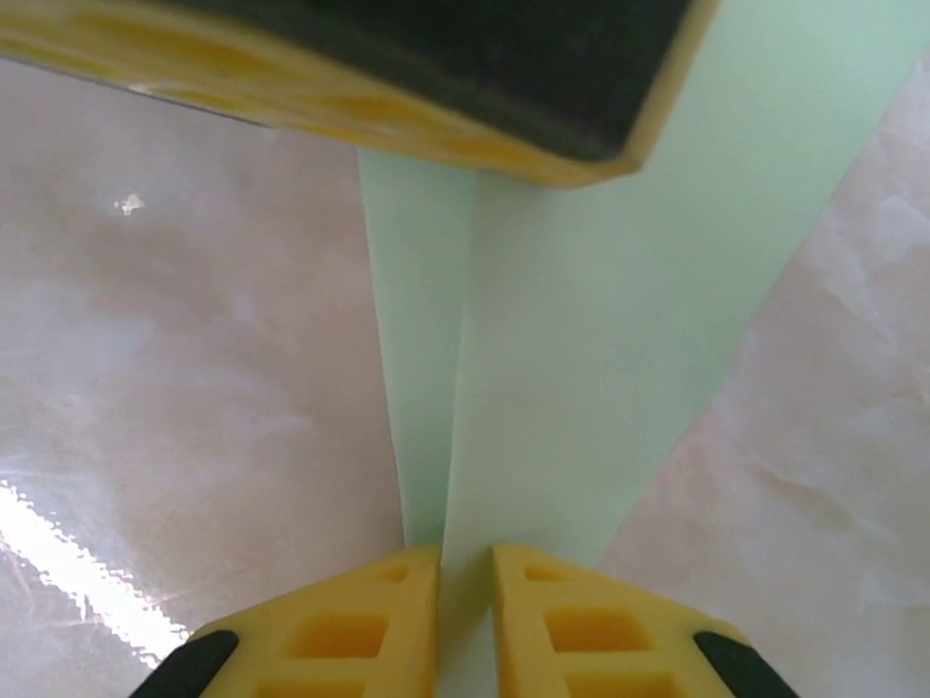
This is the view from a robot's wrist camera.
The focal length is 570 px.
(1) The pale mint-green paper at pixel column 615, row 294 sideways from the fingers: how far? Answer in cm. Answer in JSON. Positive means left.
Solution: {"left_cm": -2.8}
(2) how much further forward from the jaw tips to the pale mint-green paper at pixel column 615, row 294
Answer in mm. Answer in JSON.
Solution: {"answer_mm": 34}
